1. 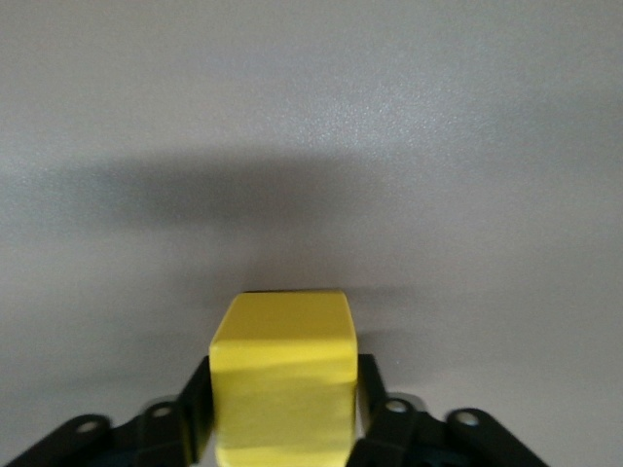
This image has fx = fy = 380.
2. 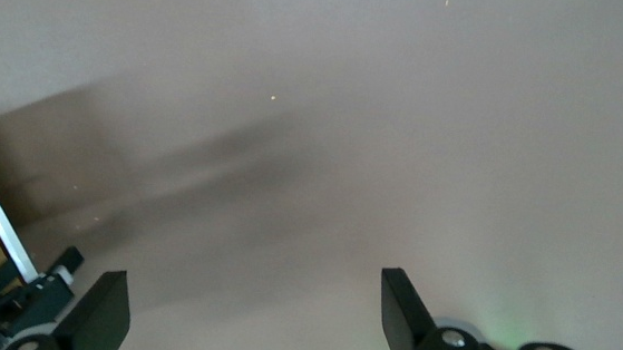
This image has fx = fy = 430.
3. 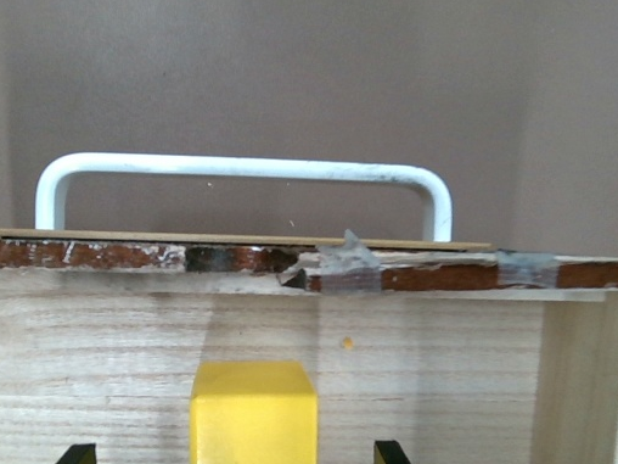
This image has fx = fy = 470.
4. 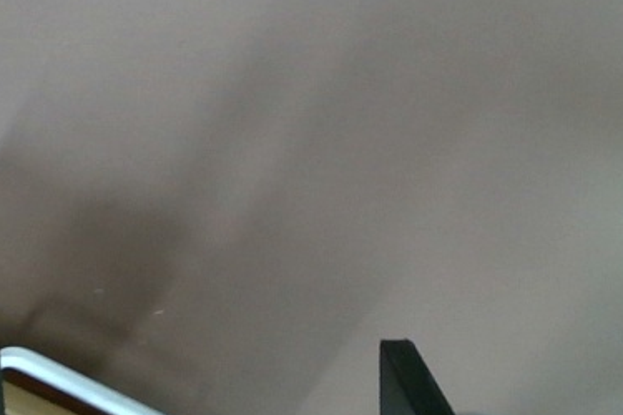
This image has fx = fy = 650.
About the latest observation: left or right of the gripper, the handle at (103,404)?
left
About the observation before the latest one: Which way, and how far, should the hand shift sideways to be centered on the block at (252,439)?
5 millimeters right
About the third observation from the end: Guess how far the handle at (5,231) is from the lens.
457 millimeters
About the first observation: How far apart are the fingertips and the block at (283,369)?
41 millimeters
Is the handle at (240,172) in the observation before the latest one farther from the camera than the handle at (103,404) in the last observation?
nope
